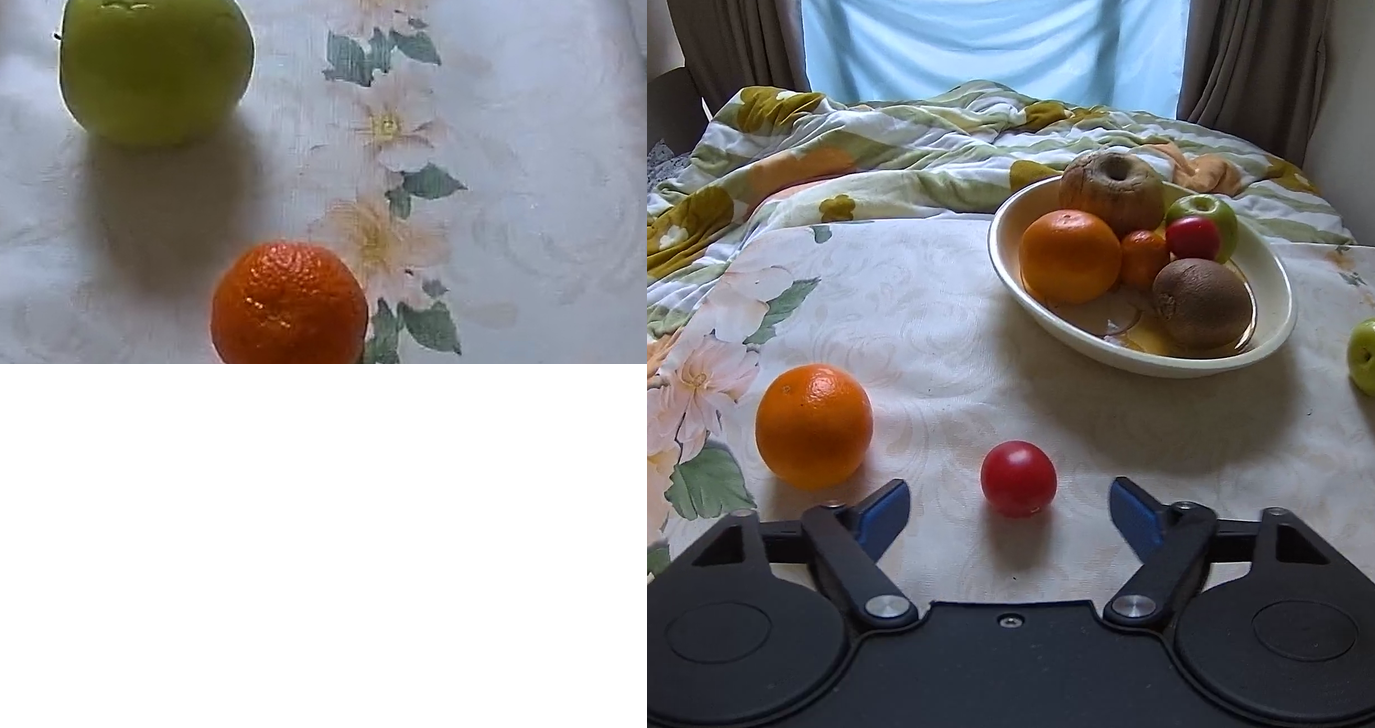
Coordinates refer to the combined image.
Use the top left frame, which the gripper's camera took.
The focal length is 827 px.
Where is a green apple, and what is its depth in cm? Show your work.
Pixel: (156, 50)
Edge pixels: (60, 55), (255, 50)
Apparent span = sqrt((255 - 60)^2 + (55 - 50)^2) = 195 px
True span: about 5.3 cm
Distance = focal length * true span / apparent span = 827 * 5.3 / 195 = 22.5 cm
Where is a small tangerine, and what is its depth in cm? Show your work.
Pixel: (287, 317)
Edge pixels: (208, 317), (367, 326)
Apparent span = sqrt((367 - 208)^2 + (326 - 317)^2) = 159 px
True span: about 3.6 cm
Distance = focal length * true span / apparent span = 827 * 3.6 / 159 = 18.7 cm
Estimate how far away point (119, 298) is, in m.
0.214
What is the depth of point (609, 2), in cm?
24.8
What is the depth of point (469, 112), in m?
0.240
